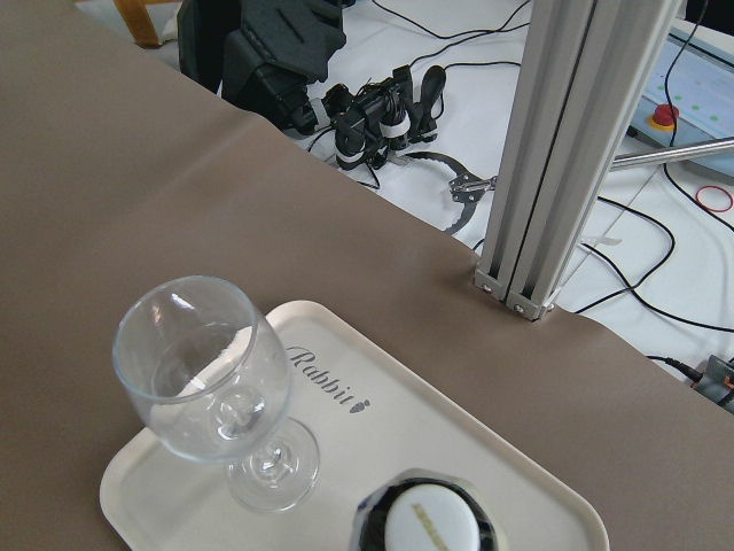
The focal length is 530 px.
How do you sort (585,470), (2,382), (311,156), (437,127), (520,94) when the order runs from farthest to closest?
(437,127)
(311,156)
(2,382)
(585,470)
(520,94)

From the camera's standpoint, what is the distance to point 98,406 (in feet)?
1.400

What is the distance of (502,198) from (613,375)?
17.0 centimetres

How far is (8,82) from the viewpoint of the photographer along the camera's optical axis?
70.1 centimetres

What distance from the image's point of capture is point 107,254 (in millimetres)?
519

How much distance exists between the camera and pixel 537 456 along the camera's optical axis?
386mm

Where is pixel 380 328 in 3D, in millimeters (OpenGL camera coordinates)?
(10, -47, -454)

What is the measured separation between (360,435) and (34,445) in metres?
0.253

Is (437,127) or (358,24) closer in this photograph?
(437,127)

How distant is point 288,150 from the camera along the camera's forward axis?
0.592 m

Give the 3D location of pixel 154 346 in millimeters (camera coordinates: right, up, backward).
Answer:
(-100, -34, -247)

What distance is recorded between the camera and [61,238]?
53.5 cm

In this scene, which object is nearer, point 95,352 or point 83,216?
point 95,352

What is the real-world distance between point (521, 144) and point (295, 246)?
0.815 ft

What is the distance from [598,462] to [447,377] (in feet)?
0.402

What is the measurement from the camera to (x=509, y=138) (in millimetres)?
341

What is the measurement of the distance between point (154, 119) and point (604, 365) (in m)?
0.557

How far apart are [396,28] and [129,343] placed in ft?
2.675

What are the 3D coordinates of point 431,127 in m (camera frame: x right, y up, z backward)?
(0.085, 0.196, -0.715)

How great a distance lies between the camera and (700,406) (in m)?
0.401

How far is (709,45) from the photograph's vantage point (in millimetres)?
787

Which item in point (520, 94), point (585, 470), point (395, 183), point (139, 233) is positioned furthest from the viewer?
point (395, 183)

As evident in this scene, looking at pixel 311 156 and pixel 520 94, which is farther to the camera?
pixel 311 156
